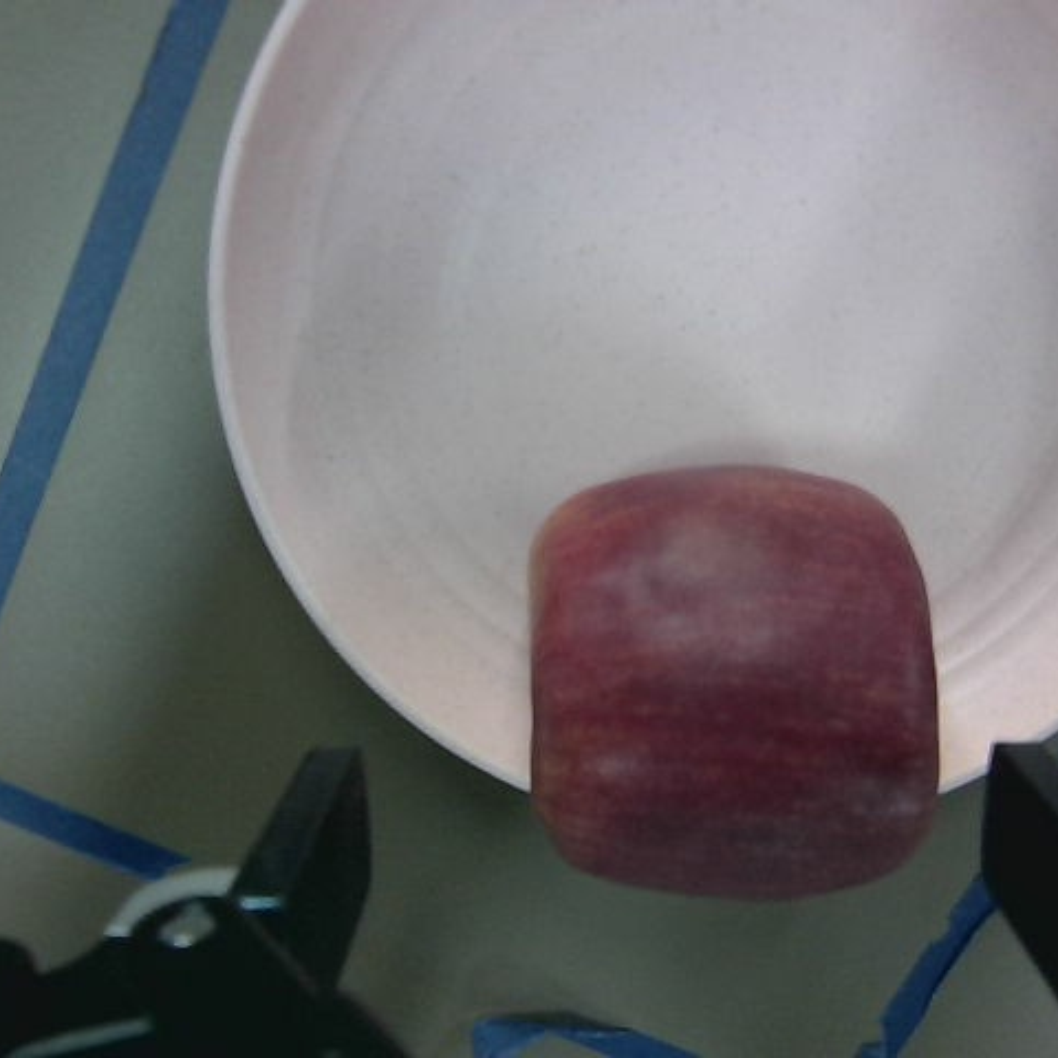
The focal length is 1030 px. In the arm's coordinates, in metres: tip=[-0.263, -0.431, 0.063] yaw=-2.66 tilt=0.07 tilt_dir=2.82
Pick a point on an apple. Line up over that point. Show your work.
Apple: at (735, 673)
Going straight down, the gripper lands at: (672, 775)
Offset right in the picture ≈ 0.009 m
Offset up in the picture ≈ 0.018 m
Picture right, in the arm's axes = (cos(yaw), sin(yaw)) = (cos(-2.66), sin(-2.66)) = (-0.886, -0.463)
Picture up, in the arm's axes = (-sin(yaw), cos(yaw)) = (0.463, -0.886)
Move = offset right × picture right + offset up × picture up = 0.009 × (-0.886, -0.463) + 0.018 × (0.463, -0.886) = (0.000, -0.020) m
Target = tip + move = (-0.263, -0.431) + (0.000, -0.020) = (-0.263, -0.451) m
Length of the move = √(0.000² + (-0.020)²) = 0.02000 m
Lined up to begin with (within 0.02 m)? 0.02000 ≥ 0.02, so no
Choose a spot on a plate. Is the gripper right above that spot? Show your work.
Plate: at (944, 254)
Going straight down, the gripper lands at: (672, 775)
Offset right in the picture ≈ 0.060 m
Offset up in the picture ≈ 0.077 m
Picture right, in the arm's axes = (cos(yaw), sin(yaw)) = (cos(-2.66), sin(-2.66)) = (-0.886, -0.463)
Picture up, in the arm's axes = (-sin(yaw), cos(yaw)) = (0.463, -0.886)
Move = offset right × picture right + offset up × picture up = 0.060 × (-0.886, -0.463) + 0.077 × (0.463, -0.886) = (-0.018, -0.096) m
Target = tip + move = (-0.263, -0.431) + (-0.018, -0.096) = (-0.281, -0.527) m
Length of the move = √((-0.018)² + (-0.096)²) = 0.098 m
Lined up (within 0.02 m)? 0.098 ≥ 0.02, so no
